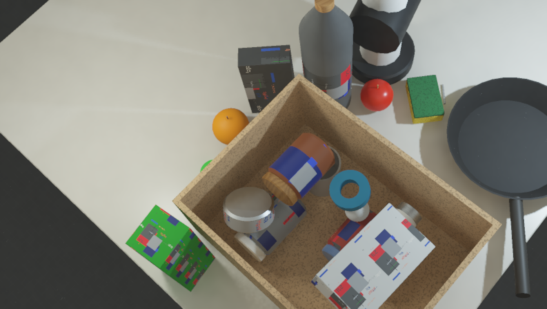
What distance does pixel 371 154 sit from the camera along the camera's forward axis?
100.5 cm

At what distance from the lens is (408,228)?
0.888 metres

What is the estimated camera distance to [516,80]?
1090mm

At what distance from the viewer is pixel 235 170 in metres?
1.028

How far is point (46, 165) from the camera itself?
1.172 metres

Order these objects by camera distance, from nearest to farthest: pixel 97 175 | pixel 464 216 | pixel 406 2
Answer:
pixel 464 216 → pixel 406 2 → pixel 97 175

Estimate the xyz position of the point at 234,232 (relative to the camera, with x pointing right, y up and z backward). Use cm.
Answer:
(-7.1, -14.2, -107.4)

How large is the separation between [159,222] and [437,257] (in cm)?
47.7

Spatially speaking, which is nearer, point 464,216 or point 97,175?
point 464,216

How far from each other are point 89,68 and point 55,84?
7.8 cm

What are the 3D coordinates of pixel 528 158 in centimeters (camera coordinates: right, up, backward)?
(46.2, -0.6, -106.8)

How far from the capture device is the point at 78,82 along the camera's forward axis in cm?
124.2

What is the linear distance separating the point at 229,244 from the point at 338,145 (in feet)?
0.889

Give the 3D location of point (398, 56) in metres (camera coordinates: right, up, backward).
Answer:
(0.242, 0.190, -1.144)

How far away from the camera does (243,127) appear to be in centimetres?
110.1

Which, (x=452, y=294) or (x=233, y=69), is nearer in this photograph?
(x=452, y=294)

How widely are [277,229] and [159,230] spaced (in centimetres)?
21.4

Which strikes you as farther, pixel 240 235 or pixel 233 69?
pixel 233 69

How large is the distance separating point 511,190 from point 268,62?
1.594ft

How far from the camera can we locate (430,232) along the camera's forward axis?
1.035 m

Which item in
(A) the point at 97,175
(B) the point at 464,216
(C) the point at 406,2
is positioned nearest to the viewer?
(B) the point at 464,216

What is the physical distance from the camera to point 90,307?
1821 mm

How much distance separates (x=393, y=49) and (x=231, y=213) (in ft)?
1.325
